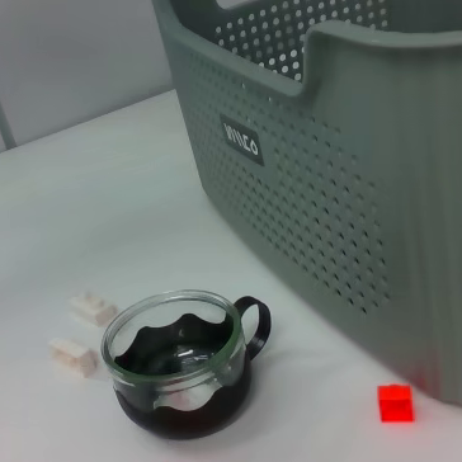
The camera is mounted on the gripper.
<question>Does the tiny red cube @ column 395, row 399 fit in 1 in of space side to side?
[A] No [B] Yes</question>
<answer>B</answer>
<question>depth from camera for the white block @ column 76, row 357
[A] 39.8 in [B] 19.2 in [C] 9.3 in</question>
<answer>B</answer>
